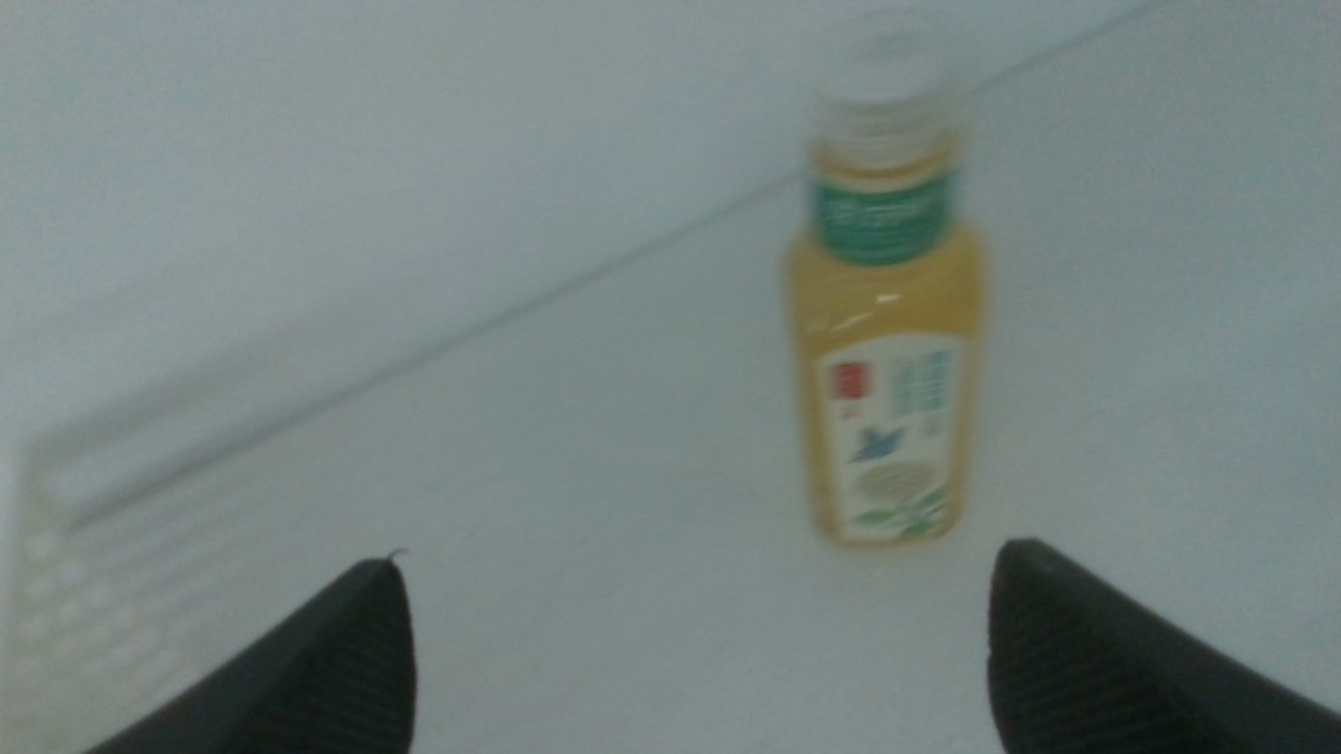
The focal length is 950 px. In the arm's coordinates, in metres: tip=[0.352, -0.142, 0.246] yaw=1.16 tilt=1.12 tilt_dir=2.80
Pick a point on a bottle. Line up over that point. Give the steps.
Bottle: at (887, 283)
Where the gripper would land: below the picture
Gap right in the picture ≈ 0.047 m
Gap up in the picture ≈ 0.144 m
Picture right, in the arm's axes = (cos(yaw), sin(yaw)) = (cos(1.16), sin(1.16)) = (0.399, 0.917)
Picture up, in the arm's axes = (-sin(yaw), cos(yaw)) = (-0.917, 0.399)
Move = gap right × picture right + gap up × picture up = 0.047 × (0.399, 0.917) + 0.144 × (-0.917, 0.399) = (-0.113, 0.101) m
Goal = tip + move = (0.352, -0.142) + (-0.113, 0.101) = (0.239, -0.041) m
Length of the move = √((-0.113)² + 0.101²) = 0.152 m
Lined up before the move (within 0.02 m)? 0.152 ≥ 0.02, so no
